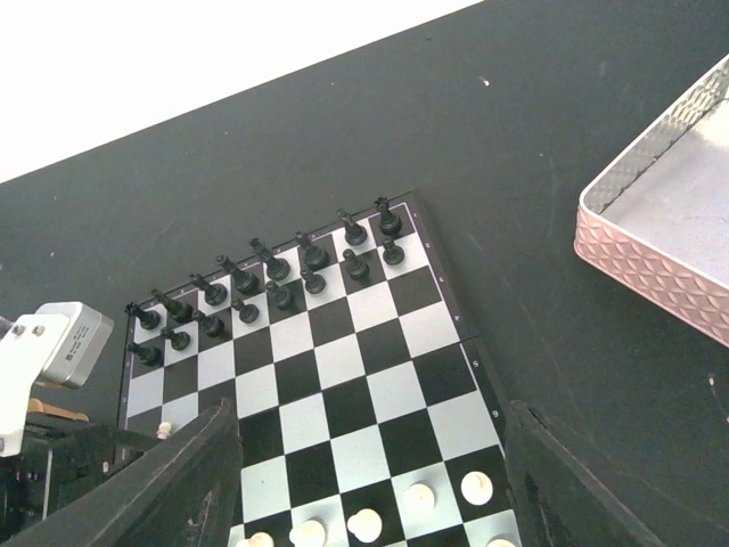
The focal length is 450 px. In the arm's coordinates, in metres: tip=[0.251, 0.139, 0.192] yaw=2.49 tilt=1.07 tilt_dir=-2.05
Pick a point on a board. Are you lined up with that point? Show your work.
Board: pixel (360, 392)
Going straight down, the gripper lands at: (474, 513)
Offset right in the image ≈ -0.063 m
Offset up in the image ≈ 0.070 m
Image right, in the arm's axes = (cos(yaw), sin(yaw)) = (cos(2.49), sin(2.49)) = (-0.795, 0.606)
Image up, in the arm's axes = (-sin(yaw), cos(yaw)) = (-0.606, -0.795)
Move = offset right · image right + offset up · image up = -0.063 · (-0.795, 0.606) + 0.070 · (-0.606, -0.795) = (0.008, -0.094) m
New position = tip + move = (0.251, 0.139) + (0.008, -0.094) = (0.259, 0.045) m
Distance to move = √(0.008² + (-0.094)²) = 0.094 m
Lined up (within 0.02 m)? 0.094 ≥ 0.02, so no
